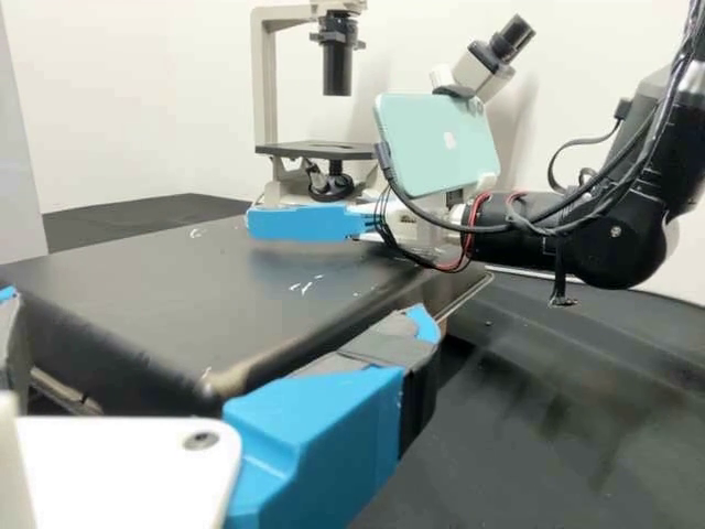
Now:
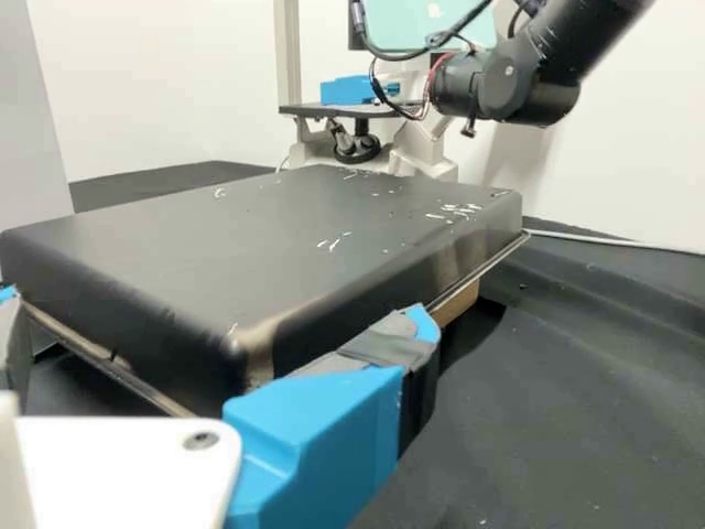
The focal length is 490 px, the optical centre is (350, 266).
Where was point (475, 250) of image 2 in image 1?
[441, 292]
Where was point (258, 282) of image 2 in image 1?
[232, 325]
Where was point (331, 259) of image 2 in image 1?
[303, 302]
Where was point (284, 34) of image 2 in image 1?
[261, 79]
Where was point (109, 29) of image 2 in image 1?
[87, 66]
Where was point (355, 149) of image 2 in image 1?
[329, 188]
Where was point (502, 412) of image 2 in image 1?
[467, 449]
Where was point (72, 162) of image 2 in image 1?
[43, 195]
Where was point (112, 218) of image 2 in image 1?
[87, 259]
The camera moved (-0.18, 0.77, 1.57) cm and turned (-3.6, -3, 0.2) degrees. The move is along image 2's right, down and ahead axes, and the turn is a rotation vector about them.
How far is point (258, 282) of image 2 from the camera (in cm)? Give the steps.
In image 1: (232, 325)
Lens distortion: small
Without the rotation = (232, 325) rotated by (3.6, 3, -0.2) degrees = (260, 294)
Shift in y = 294 - 282 = 12 px
Pixels from centre = 294 - 266 = 28 px
Depth = (focal length * move down - pixels from centre * move ahead) / shift = (490 * 0.77 - 28 * 1.57) / 12 = (377.3 - 43.96) / 12 = 333.34 / 12 = 27.8 cm
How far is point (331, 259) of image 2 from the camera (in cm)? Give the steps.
In image 1: (303, 302)
Lens distortion: small
Without the rotation = (303, 302) rotated by (3.6, 3, -0.2) degrees = (329, 271)
Shift in y = 271 - 259 = 12 px
Pixels from centre = 271 - 266 = 5 px
Depth = (focal length * move down - pixels from centre * move ahead) / shift = (490 * 0.77 - 5 * 1.57) / 12 = (377.3 - 7.85) / 12 = 369.45 / 12 = 30.8 cm
